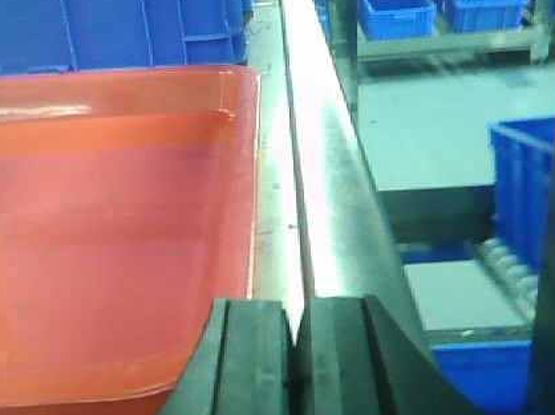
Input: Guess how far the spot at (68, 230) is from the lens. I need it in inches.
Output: 12.6 in
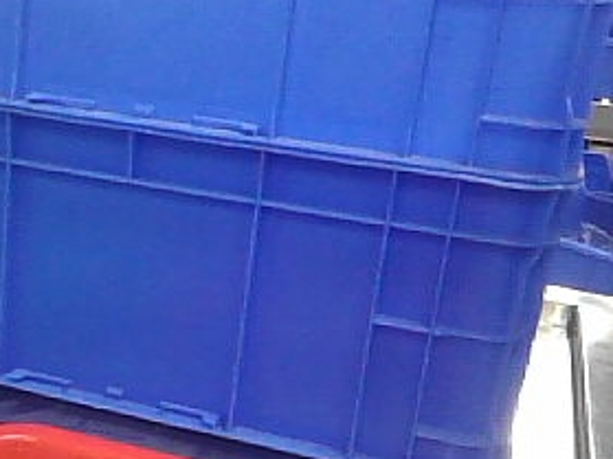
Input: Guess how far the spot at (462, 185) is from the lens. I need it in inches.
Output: 20.2 in
